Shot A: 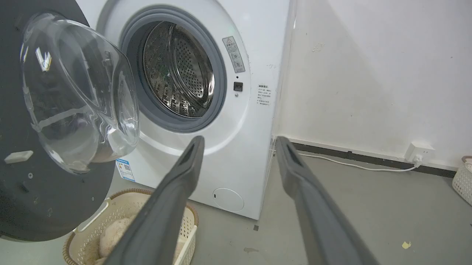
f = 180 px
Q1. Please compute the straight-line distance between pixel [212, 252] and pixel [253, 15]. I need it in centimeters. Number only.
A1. 65.0

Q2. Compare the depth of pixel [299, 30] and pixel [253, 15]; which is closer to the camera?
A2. pixel [253, 15]

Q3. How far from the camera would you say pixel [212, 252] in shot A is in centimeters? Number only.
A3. 55.8

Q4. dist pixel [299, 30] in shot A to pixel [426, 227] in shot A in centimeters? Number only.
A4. 91.7

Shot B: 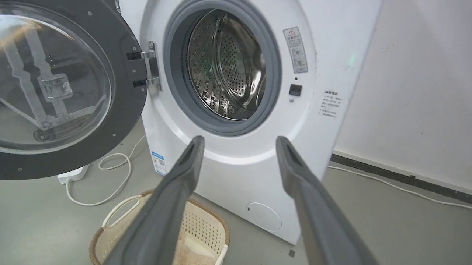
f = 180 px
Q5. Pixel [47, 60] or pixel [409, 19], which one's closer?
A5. pixel [47, 60]

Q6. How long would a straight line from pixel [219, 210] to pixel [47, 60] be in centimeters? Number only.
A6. 61.2

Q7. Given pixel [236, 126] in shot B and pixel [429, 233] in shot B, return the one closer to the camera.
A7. pixel [236, 126] in shot B

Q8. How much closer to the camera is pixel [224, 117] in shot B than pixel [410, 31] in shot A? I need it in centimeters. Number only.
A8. 12.5

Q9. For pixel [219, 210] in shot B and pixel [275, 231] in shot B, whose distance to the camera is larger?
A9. pixel [219, 210] in shot B

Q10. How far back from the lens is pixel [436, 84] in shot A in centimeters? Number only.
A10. 71.4

